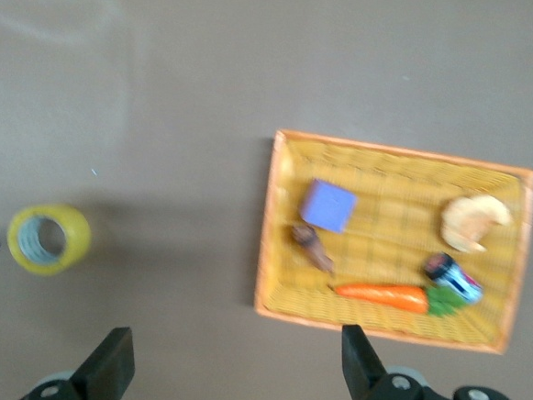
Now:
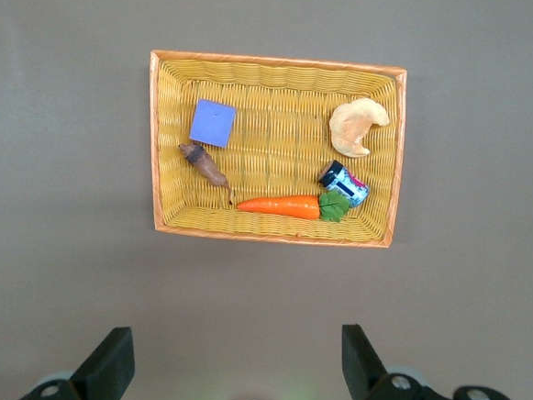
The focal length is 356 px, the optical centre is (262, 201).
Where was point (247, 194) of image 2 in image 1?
[346, 279]
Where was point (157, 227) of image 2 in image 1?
[256, 309]
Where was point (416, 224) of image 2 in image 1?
[521, 326]
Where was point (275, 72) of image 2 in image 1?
[398, 160]
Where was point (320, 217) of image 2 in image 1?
[427, 313]
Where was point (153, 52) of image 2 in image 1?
[280, 131]
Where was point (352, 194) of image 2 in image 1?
[464, 291]
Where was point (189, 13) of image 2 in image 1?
[308, 91]
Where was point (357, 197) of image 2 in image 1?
[469, 296]
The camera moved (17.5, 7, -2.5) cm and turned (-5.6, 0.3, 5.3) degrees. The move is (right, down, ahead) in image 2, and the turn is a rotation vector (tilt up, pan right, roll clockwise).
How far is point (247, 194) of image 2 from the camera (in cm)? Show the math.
Match in image 1: (346, 279)
Lens distortion: small
Without the rotation = (346, 279) rotated by (5.6, -0.3, -5.3) degrees = (348, 235)
Shift in x = 348 - 247 = 101 px
Pixels from centre = 348 - 262 = 86 px
Depth = (focal length * move right - pixels from centre * move ahead) / shift = (356 * 17.5 - 86 * (-2.5)) / 101 = (6230 - (-215)) / 101 = 6445 / 101 = 63.8 cm
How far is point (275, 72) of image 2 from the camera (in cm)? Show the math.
Match in image 1: (398, 160)
Lens distortion: small
Without the rotation = (398, 160) rotated by (5.6, -0.3, -5.3) degrees = (392, 112)
Shift in x = 392 - 275 = 117 px
Pixels from centre = 392 - 262 = 130 px
Depth = (focal length * move right - pixels from centre * move ahead) / shift = (356 * 17.5 - 130 * (-2.5)) / 117 = (6230 - (-325)) / 117 = 6555 / 117 = 56.0 cm
